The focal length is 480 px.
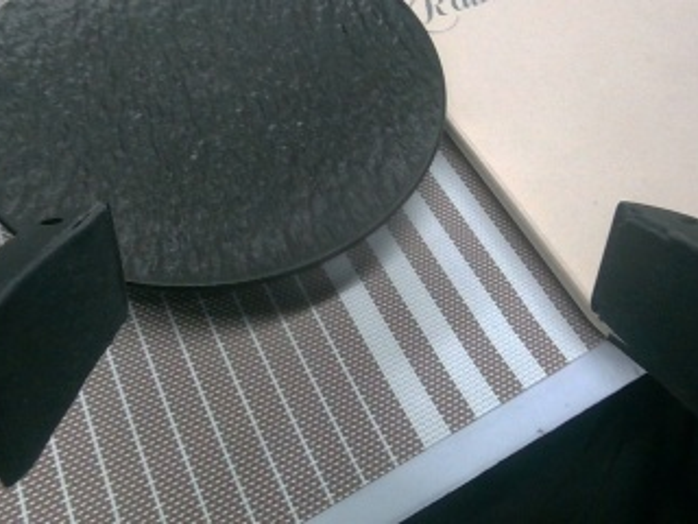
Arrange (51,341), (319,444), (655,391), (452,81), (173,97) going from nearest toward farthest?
(51,341)
(319,444)
(655,391)
(173,97)
(452,81)

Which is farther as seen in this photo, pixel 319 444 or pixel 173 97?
pixel 173 97

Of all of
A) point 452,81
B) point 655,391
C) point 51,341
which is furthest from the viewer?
point 452,81

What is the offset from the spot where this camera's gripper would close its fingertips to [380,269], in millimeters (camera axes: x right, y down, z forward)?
(13, 8, 89)

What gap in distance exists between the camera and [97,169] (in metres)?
0.189

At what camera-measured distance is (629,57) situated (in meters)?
0.265

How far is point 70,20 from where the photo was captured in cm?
21.8

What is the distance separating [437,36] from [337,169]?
4.70 inches

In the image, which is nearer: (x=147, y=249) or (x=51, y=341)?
(x=51, y=341)

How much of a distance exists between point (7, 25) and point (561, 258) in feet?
0.873

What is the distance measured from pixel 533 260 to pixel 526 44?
131 mm

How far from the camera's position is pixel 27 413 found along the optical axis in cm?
6.3

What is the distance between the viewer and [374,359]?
0.180 metres

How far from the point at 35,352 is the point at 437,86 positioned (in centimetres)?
19.6

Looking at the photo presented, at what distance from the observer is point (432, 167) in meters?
0.223

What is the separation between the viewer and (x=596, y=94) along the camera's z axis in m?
0.250

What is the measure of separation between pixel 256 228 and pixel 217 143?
5.0cm

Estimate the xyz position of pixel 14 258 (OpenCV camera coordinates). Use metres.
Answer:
(-0.047, 0.000, 0.064)

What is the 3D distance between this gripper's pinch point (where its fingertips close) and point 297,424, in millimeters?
87

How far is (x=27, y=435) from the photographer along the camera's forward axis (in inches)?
2.49

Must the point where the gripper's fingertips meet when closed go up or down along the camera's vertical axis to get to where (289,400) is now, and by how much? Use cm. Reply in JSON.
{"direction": "down", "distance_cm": 5.4}

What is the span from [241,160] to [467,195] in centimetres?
10.2

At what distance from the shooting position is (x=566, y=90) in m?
0.249

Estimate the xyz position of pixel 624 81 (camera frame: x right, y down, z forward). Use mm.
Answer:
(147, -96, 256)

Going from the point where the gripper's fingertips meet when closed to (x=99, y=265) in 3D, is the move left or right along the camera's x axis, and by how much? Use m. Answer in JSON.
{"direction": "left", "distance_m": 0.042}

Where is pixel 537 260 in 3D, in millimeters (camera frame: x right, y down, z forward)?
(81, 0, 208)
